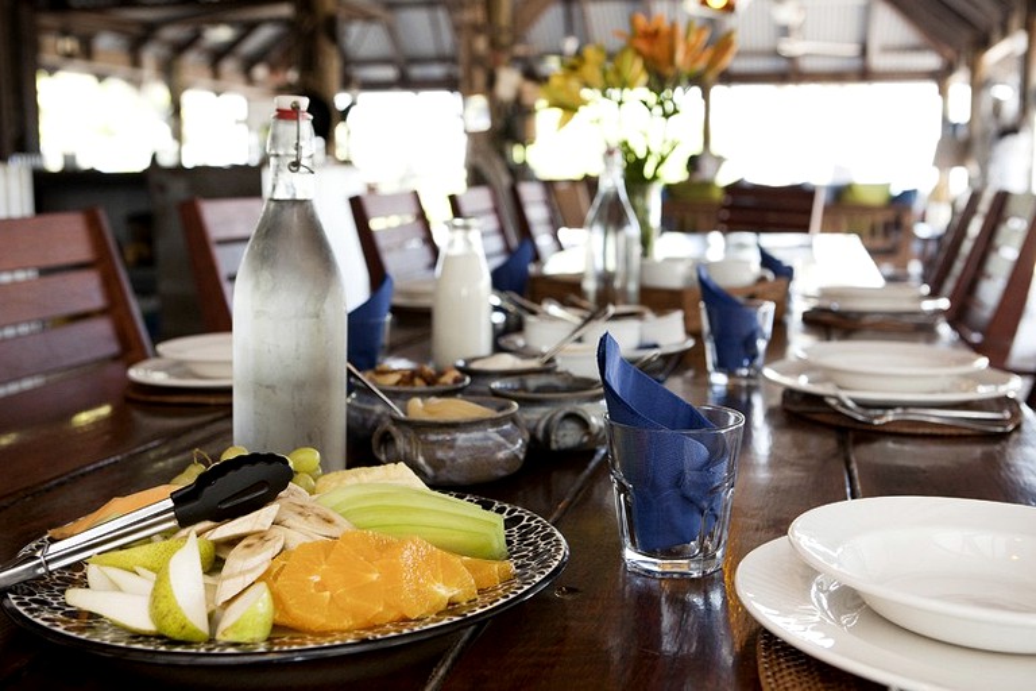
What is the maximum extent of the white bowl near 892,365? Answer in a sentence.
Answer:
The longest measurement of the white bowl near 892,365 is around 0.6 ft.
Test: the glass bottle near 290,312 width greater than 0.2 ft? (Y/N)
Answer:
Y
The length of the glass bottle near 290,312 is what? Answer in a sentence.
Answer:
Based on the photo, the length of the glass bottle near 290,312 is estimated at 0.9 ft.
would the blue napkin near 663,460 be more than 0.5 ft across
(Y/N)
Answer:
N
What is the longest dimension of the white plate near 940,397? Answer in a sentence.
Answer:
Measured end to end, the white plate near 940,397 is approximately 0.9 ft.
ok so the fork near 922,415 and the blue napkin near 663,460, which one is further away from the camera in this shot
Answer in a sentence.
Answer:
Of the fork near 922,415 and the blue napkin near 663,460, the one with the larger depth is the fork.
What's the distance between the white bowl near 892,365 and the glass bottle near 290,312? Answer in a sentence.
Answer:
distance from the white bowl near 892,365 to the glass bottle near 290,312 is roughly 2.6 ft
